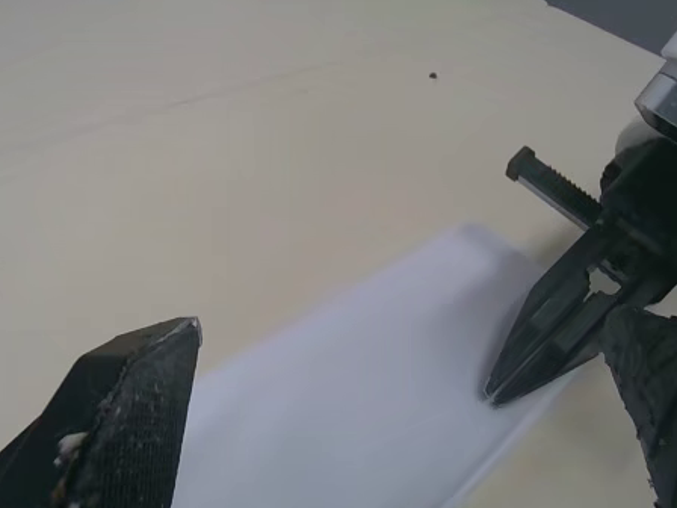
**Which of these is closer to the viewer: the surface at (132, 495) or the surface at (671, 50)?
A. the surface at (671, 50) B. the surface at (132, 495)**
B

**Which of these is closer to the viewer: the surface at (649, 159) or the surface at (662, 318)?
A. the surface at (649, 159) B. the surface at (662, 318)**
B

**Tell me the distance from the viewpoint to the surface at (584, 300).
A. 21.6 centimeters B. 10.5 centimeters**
A

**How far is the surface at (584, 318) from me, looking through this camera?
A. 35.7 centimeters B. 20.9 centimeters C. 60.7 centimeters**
B

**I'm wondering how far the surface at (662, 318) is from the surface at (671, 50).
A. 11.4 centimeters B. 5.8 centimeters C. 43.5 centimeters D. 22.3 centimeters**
A

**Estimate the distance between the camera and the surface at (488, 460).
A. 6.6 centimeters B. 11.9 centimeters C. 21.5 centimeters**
C

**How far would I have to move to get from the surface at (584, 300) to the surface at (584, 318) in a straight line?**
0.9 centimeters

